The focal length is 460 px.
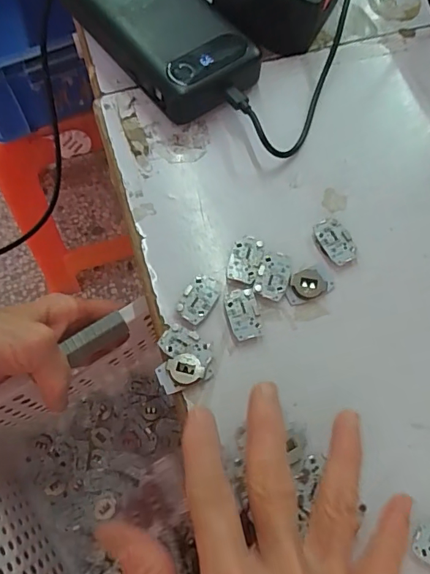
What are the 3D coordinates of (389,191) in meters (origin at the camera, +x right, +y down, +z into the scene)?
(0.110, -0.059, 0.302)

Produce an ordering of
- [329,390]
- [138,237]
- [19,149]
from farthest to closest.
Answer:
[19,149] → [138,237] → [329,390]

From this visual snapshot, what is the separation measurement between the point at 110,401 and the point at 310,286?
0.748 ft

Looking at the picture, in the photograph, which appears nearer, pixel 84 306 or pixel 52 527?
pixel 84 306

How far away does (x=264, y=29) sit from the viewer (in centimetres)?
33.3

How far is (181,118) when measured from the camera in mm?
306

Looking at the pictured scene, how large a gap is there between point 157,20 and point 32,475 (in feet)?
1.196

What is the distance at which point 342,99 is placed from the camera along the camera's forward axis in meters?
0.330

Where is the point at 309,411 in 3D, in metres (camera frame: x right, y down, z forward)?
(0.051, 0.067, 0.243)

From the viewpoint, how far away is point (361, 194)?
0.300m

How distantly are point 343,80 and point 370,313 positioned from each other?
0.564 feet

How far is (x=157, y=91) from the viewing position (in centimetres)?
29.7

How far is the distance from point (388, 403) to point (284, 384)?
0.187 ft

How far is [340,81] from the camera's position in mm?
336

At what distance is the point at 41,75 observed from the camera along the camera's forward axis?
23.45 inches

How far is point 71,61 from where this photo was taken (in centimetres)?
59.5

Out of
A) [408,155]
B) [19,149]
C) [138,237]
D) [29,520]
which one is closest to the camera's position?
[138,237]

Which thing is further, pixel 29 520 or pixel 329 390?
pixel 29 520

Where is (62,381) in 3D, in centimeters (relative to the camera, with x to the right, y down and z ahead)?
(-9.6, 6.0, 28.1)

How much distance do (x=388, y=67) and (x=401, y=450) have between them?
262 mm

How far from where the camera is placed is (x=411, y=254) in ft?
0.936

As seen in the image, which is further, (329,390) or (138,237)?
(138,237)

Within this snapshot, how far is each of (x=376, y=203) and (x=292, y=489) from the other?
0.624ft
